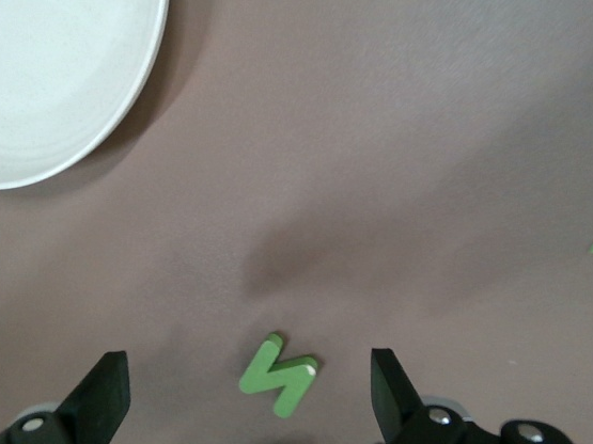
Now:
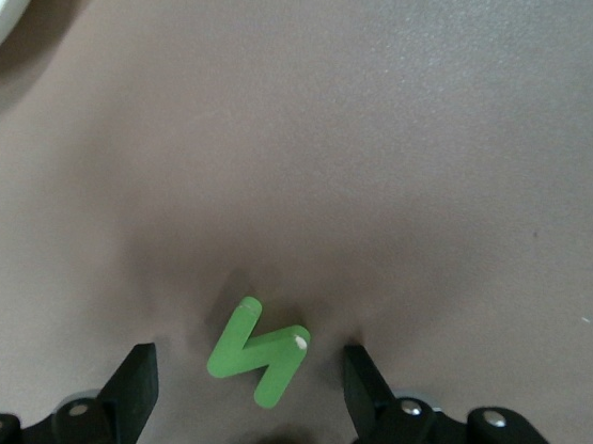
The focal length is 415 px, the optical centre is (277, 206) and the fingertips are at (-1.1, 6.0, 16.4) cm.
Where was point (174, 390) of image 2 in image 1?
[210, 402]
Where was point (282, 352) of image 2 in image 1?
[296, 376]
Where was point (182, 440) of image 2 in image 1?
[211, 441]
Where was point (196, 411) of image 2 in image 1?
[226, 419]
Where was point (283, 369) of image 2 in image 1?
[296, 389]
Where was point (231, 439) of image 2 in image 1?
[252, 441]
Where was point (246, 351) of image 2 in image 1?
[269, 374]
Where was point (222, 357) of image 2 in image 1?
[251, 377]
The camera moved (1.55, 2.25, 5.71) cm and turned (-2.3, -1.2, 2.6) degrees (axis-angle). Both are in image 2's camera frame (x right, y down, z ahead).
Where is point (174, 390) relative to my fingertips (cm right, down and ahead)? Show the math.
In image 1: (210, 402)
Lens distortion: small
With the camera's turn undone = (210, 402) rotated by (2.3, 1.2, -2.6) degrees = (228, 384)
Parallax in x = 228 - 174 = 54 px
Pixels from centre = 228 - 277 = -49 px
Depth = (focal length · move right - pixels from centre · move ahead) / parallax = (415 · 1.55 - (-49) · 5.71) / 54 = (643.25 - (-279.79)) / 54 = 923.04 / 54 = 17.1 cm
Right of the camera = (x - centre x) · depth / focal length = (174 - 277) · 17.1 / 415 = -4.2 cm
Down from the camera = (y - centre y) · depth / focal length = (390 - 206) · 17.1 / 415 = 7.6 cm
Offset = (right, down, depth) - fingertips = (-4.2, 7.6, 17.1) - (-1.1, 6.0, 16.4) = (-3.1, 1.6, 0.7) cm
Is that point where the fingertips would close? maybe
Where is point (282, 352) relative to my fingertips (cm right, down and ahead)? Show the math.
In image 1: (296, 376)
Lens distortion: small
With the camera's turn undone = (296, 376) rotated by (2.3, 1.2, -2.6) degrees = (312, 356)
Parallax in x = 312 - 282 = 30 px
Pixels from centre = 312 - 277 = 35 px
Depth = (focal length · move right - pixels from centre · move ahead) / parallax = (415 · 1.55 - 35 · 5.71) / 30 = (643.25 - 199.85) / 30 = 443.4 / 30 = 14.8 cm
Right of the camera = (x - centre x) · depth / focal length = (282 - 277) · 14.8 / 415 = 0.2 cm
Down from the camera = (y - centre y) · depth / focal length = (352 - 206) · 14.8 / 415 = 5.2 cm
Offset = (right, down, depth) - fingertips = (0.2, 5.2, 14.8) - (-1.1, 6.0, 16.4) = (1.3, -0.8, -1.6) cm
Is that point where the fingertips would close? yes
